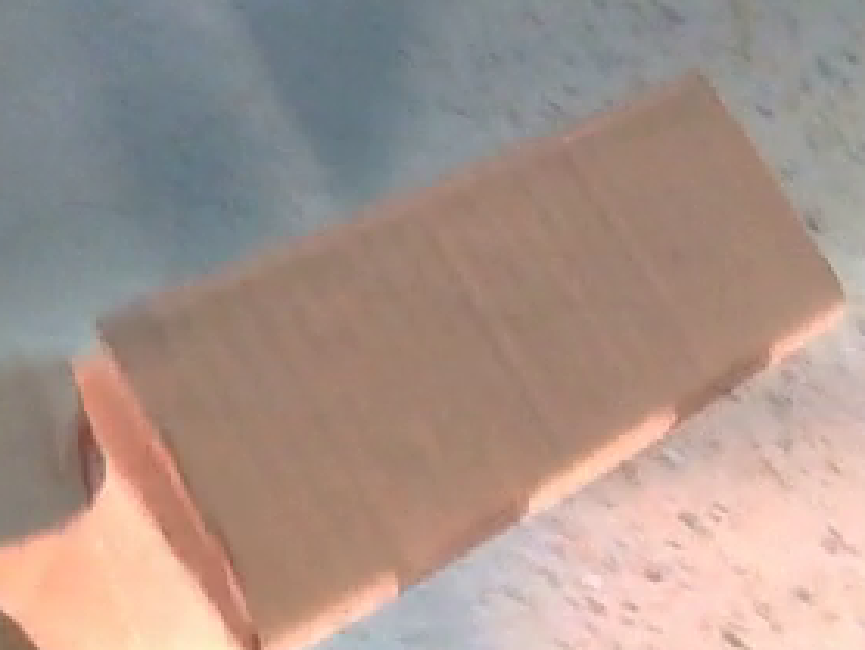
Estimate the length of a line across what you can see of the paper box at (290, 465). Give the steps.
Actual size ~ 4.1 cm
Opposite edges: (230, 271), (341, 627)
Size in pixels = sqrt((341 - 230)**2 + (627 - 271)**2) = 373 px
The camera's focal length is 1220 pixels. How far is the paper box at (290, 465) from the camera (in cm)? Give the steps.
Distance = focal length * actual size / size in pixels = 1220 * 4.1 / 373 = 13.4 cm
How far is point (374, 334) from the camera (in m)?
0.143
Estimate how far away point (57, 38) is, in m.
0.578
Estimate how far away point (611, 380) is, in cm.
15.2
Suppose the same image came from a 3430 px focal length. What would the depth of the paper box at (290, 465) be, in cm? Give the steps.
Distance = focal length * actual size / size in pixels = 3430 * 4.1 / 373 = 37.7 cm
